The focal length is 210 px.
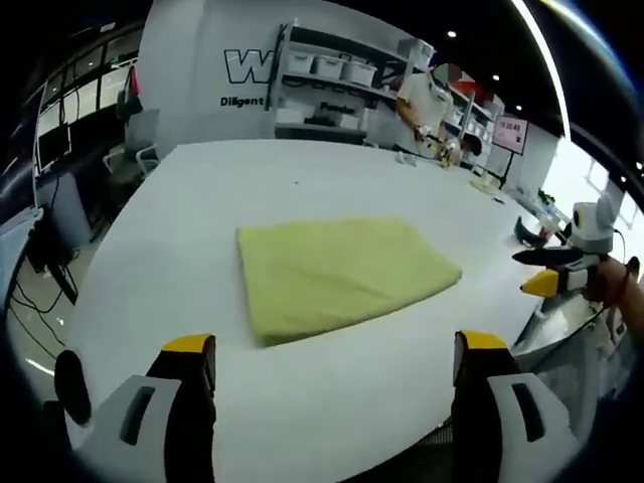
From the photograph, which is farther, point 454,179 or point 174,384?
point 454,179

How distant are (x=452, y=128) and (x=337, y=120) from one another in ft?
6.81

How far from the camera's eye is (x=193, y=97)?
1.60m

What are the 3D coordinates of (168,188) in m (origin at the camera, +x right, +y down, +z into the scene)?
(-0.425, -0.142, 0.445)

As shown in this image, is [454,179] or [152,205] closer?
[152,205]

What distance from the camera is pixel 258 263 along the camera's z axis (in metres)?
0.30

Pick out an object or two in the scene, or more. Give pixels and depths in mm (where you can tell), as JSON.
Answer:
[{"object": "table we see shelves", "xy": [332, 85]}, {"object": "yellow cloth", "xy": [337, 274], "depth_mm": 315}, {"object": "large white table", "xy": [201, 231], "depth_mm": 338}]

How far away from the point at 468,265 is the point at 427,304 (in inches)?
7.74

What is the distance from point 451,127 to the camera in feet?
8.94

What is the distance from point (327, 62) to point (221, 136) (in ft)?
5.18

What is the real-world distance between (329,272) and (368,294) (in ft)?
0.22

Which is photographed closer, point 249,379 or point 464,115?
point 249,379

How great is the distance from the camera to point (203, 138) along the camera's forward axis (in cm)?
88.4

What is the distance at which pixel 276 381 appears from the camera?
178mm

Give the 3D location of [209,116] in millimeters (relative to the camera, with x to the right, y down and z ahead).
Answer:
(-609, -652, 847)

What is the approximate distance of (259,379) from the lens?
0.576 ft

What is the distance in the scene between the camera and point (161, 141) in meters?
1.69

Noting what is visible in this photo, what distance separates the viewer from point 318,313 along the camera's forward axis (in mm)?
254
